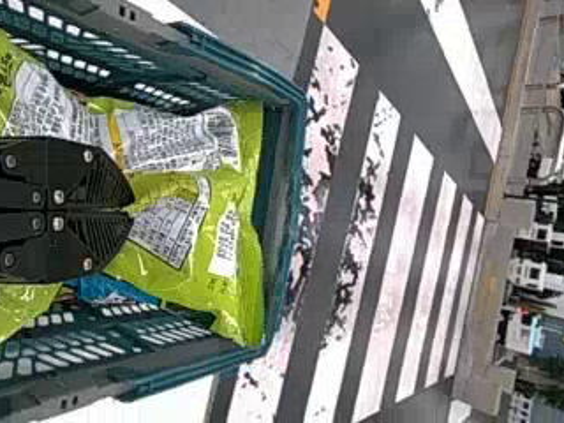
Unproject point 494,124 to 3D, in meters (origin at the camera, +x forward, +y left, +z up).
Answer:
(5.315, -2.836, 1.176)

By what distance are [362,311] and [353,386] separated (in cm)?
57.1

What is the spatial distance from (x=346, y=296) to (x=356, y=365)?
634 mm

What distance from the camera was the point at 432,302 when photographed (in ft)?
13.46

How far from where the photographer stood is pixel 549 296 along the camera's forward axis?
8912 millimetres

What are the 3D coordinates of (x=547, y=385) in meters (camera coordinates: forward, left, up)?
(11.633, -7.668, -5.051)

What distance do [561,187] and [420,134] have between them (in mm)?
5983

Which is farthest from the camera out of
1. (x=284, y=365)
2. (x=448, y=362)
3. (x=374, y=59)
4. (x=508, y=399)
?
(x=508, y=399)

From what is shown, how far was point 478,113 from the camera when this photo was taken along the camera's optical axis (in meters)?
4.54

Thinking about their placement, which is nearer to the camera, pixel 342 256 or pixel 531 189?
pixel 342 256

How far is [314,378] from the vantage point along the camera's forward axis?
229.7 centimetres

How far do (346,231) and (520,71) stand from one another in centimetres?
511.2

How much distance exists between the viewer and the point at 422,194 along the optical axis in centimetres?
336.2

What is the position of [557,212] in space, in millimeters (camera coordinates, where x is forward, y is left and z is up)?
(8296, -5690, -16)

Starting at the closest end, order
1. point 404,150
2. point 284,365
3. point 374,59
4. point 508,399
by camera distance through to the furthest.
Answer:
point 284,365 → point 374,59 → point 404,150 → point 508,399

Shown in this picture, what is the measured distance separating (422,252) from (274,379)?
2.16 meters

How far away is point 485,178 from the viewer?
5332 mm

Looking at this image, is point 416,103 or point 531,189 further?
point 531,189

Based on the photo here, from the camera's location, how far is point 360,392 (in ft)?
9.47

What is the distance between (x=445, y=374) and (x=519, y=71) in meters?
4.44

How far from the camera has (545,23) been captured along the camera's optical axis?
6.24 m

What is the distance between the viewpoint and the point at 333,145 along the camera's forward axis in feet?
6.89

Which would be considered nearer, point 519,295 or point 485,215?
point 485,215
